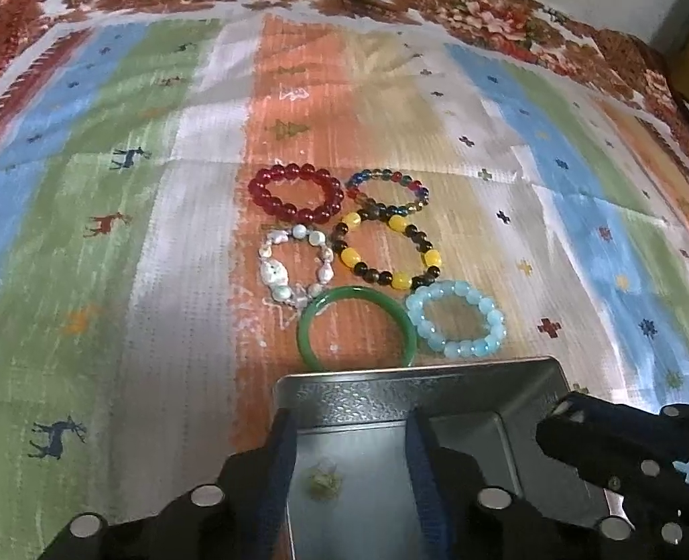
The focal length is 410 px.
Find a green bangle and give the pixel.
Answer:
(303,340)

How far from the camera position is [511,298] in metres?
0.30

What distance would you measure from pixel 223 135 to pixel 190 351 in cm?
22.1

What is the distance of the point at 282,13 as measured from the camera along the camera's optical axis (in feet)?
1.90

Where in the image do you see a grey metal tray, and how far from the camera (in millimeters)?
(343, 391), 171 millimeters

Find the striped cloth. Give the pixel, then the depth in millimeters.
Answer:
(74,253), 246 millimeters

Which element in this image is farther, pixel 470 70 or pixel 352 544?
pixel 470 70

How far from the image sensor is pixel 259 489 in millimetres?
78

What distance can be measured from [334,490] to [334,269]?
14.7cm

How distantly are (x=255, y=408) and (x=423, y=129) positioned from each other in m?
0.34

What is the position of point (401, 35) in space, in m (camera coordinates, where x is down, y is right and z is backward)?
(-0.415, 0.094, -0.604)

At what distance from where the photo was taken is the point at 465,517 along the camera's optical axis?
0.222 ft

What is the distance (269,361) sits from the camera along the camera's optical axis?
0.754 ft

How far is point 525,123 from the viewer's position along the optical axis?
1.612ft

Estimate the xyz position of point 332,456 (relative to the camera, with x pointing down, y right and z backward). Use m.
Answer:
(0.090, -0.007, -0.197)

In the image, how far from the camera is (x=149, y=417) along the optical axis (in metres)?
0.19

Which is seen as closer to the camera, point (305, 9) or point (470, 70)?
point (470, 70)

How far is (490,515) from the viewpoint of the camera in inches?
2.57

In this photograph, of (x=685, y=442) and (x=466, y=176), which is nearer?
(x=685, y=442)

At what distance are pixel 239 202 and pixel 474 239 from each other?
0.627 feet

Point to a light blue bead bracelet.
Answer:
(455, 318)
